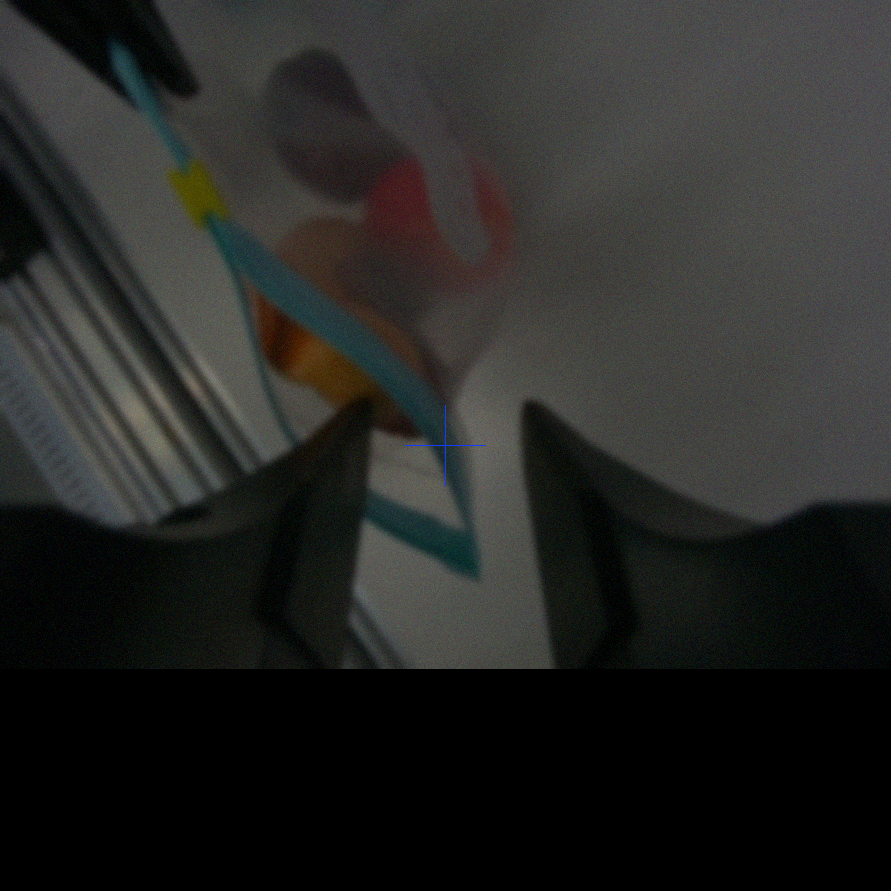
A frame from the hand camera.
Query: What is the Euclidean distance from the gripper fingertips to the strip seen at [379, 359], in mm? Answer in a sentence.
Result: The gap from the gripper tips to the strip seen at [379, 359] is around 24 mm.
